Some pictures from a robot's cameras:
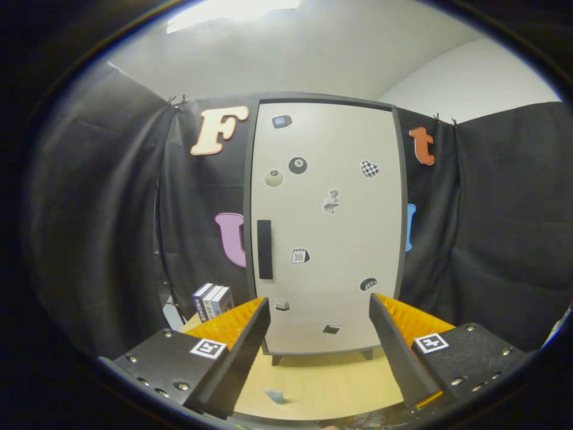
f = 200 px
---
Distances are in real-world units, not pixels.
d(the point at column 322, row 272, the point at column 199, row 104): 44 inches
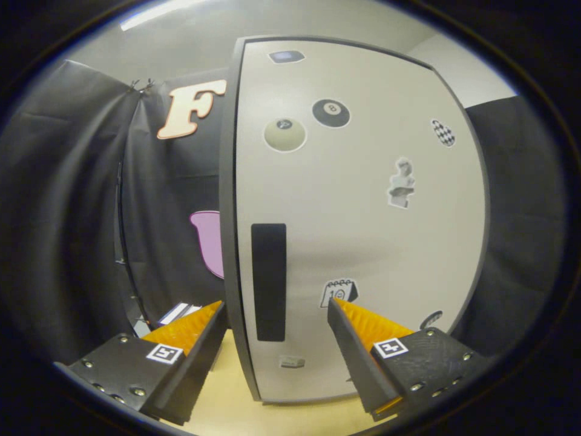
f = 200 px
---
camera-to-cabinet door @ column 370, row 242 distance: 7 inches
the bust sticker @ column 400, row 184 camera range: 7 inches
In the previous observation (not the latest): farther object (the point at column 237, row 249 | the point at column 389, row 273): the point at column 237, row 249
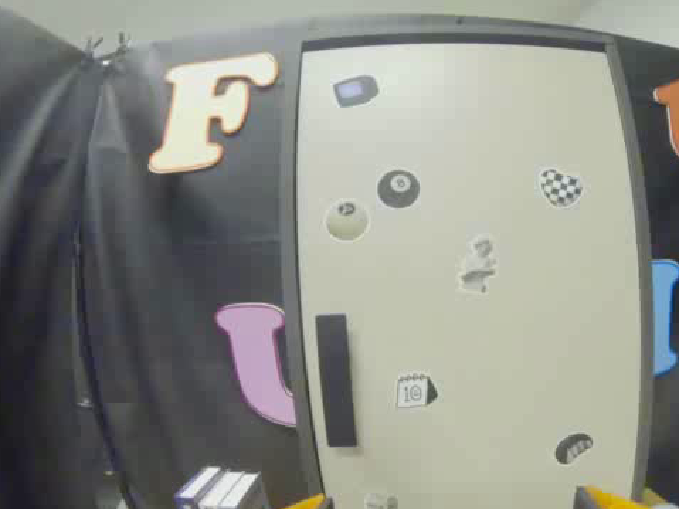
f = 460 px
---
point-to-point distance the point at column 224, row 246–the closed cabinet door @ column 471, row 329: 25 inches
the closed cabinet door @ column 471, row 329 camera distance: 16 inches
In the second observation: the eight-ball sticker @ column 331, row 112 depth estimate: 7 inches
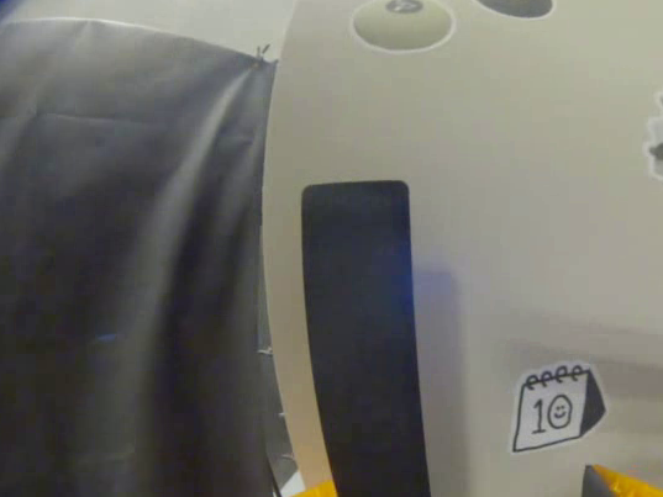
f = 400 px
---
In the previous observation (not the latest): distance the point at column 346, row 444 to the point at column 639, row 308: 13 inches
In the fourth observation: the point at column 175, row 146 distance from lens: 36 inches
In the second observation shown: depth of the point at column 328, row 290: 8 inches
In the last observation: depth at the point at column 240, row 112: 40 inches
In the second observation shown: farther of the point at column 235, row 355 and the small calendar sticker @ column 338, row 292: the point at column 235, row 355
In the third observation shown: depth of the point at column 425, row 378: 16 inches
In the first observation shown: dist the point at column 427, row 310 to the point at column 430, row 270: 16 inches
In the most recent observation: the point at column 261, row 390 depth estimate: 38 inches
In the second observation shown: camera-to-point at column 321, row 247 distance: 7 inches
